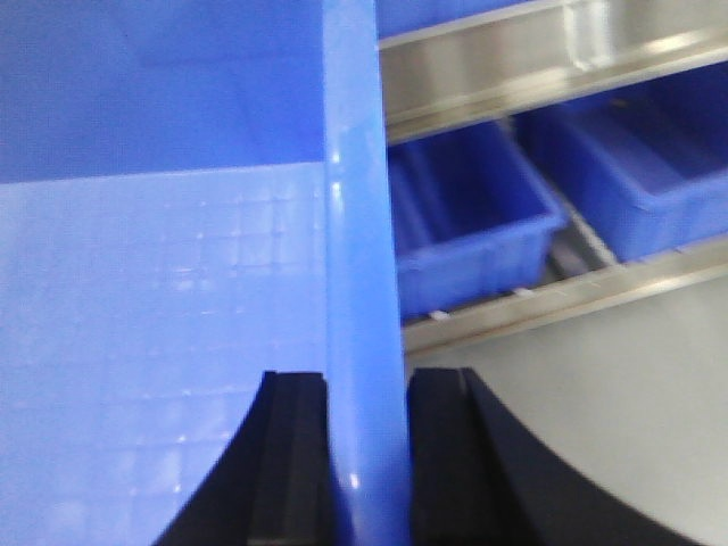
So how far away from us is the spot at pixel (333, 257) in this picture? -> It's 12.3 cm away.
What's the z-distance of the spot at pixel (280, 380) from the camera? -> About 10.8 cm.
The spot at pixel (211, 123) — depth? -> It's 26.7 cm away.
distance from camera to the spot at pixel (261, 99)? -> The spot at pixel (261, 99) sits about 27.5 cm away.
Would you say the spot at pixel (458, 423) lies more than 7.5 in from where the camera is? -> no
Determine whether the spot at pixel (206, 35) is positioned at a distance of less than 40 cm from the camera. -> yes
